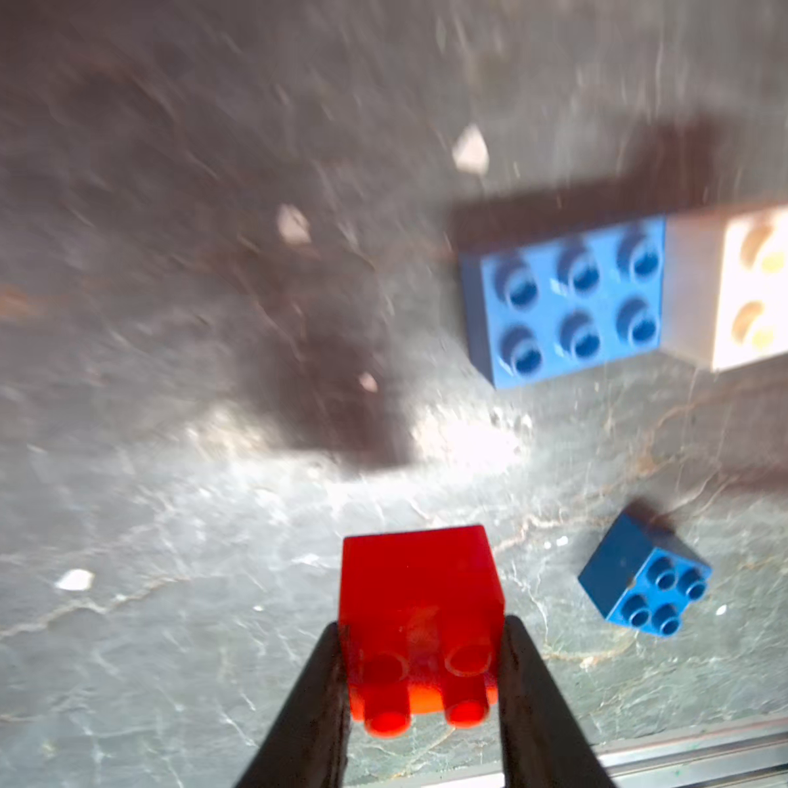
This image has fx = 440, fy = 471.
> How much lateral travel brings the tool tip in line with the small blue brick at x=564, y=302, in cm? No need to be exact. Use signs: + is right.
+4
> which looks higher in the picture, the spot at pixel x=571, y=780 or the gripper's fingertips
the gripper's fingertips
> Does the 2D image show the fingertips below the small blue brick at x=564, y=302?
yes
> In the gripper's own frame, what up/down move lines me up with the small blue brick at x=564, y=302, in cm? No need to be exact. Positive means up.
+6
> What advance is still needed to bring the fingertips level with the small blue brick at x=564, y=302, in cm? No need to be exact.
5
